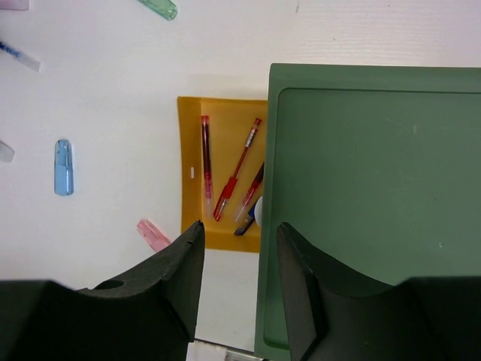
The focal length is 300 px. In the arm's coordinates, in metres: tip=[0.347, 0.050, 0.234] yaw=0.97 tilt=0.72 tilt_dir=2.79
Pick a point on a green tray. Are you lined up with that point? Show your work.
Green tray: at (373, 165)
Going straight down, the gripper lands at: (282, 169)
Error right in the picture: about 0.067 m
Error up in the picture: about 0.029 m
Picture right, in the arm's axes = (cos(yaw), sin(yaw)) = (cos(0.97), sin(0.97)) = (0.565, 0.825)
Picture up, in the arm's axes = (-sin(yaw), cos(yaw)) = (-0.825, 0.565)
Move = error right * picture right + error up * picture up = 0.067 * (0.565, 0.825) + 0.029 * (-0.825, 0.565) = (0.014, 0.072) m
Target = tip + move = (0.347, 0.050) + (0.014, 0.072) = (0.361, 0.122) m
Distance to move = sqrt(0.014^2 + 0.072^2) = 0.073 m
Lined up (within 0.02 m)? 0.073 >= 0.02, so no
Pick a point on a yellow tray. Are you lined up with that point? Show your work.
Yellow tray: at (233, 116)
Going straight down, the gripper lands at: (282, 169)
Error right in the picture: about -0.065 m
Error up in the picture: about 0.068 m
Picture right, in the arm's axes = (cos(yaw), sin(yaw)) = (cos(0.97), sin(0.97)) = (0.565, 0.825)
Picture up, in the arm's axes = (-sin(yaw), cos(yaw)) = (-0.825, 0.565)
Move = error right * picture right + error up * picture up = -0.065 * (0.565, 0.825) + 0.068 * (-0.825, 0.565) = (-0.093, -0.015) m
Target = tip + move = (0.347, 0.050) + (-0.093, -0.015) = (0.254, 0.035) m
Distance to move = sqrt((-0.093)^2 + (-0.015)^2) = 0.094 m
Lined up (within 0.02 m)? 0.094 >= 0.02, so no
